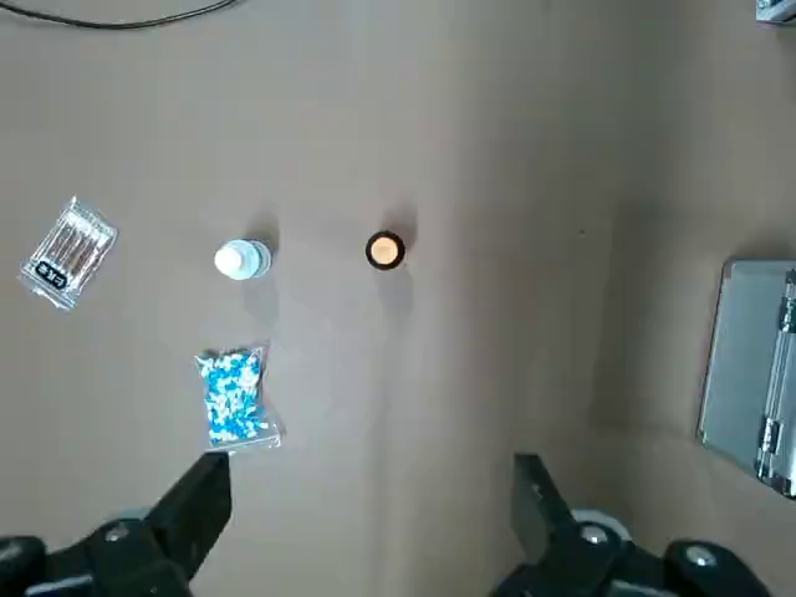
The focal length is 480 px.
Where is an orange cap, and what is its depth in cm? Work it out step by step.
Pixel: (386, 249)
Edges: (366, 250), (404, 250)
Apparent size = 404 - 366 = 38 px
True size ≈ 4.3 cm
Distance from the camera = focal length × true size / apparent size = 480 × 4.3 / 38 = 54.3 cm
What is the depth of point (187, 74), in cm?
59.2
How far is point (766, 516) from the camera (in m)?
0.661
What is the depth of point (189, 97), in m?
0.595
